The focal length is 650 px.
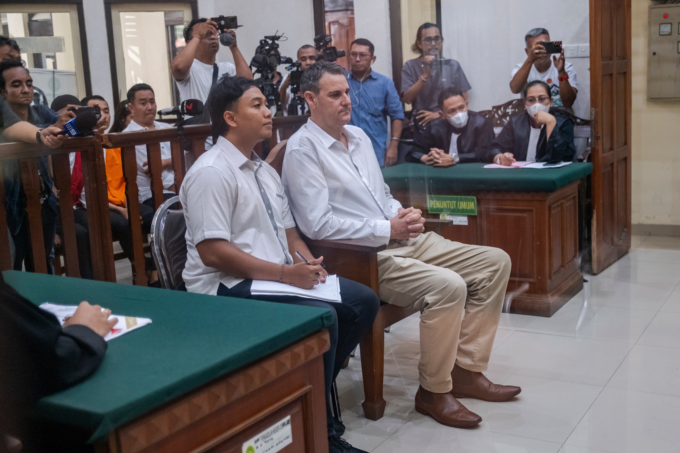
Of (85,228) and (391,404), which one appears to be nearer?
(391,404)

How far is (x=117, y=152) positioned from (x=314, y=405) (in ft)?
7.85

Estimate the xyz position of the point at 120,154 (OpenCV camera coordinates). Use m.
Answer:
(-0.85, -0.28, 2.50)

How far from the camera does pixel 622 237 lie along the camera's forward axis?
4.12 metres

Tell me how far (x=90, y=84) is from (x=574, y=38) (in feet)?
10.8

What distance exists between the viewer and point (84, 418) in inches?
35.4

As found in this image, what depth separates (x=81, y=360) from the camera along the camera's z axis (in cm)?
100

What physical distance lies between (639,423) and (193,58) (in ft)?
7.98

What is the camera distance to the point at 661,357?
8.20 ft

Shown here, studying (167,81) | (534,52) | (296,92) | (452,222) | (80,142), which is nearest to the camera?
(80,142)

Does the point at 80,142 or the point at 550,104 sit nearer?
the point at 80,142

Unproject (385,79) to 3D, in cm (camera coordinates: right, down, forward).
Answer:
(28, -91, 399)

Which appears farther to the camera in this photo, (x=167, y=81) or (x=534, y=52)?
(x=167, y=81)

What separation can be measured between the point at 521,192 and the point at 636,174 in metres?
2.06

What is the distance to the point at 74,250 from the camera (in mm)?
2133

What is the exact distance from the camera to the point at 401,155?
4.02m

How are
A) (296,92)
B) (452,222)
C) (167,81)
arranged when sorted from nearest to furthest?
1. (452,222)
2. (296,92)
3. (167,81)

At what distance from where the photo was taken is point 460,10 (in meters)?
3.87

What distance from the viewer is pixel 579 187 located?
3613 mm

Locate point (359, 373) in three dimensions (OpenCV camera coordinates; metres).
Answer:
(0.08, 0.58, 2.55)

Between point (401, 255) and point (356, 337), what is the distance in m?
0.43

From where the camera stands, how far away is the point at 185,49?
3035 millimetres

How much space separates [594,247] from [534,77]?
1067mm
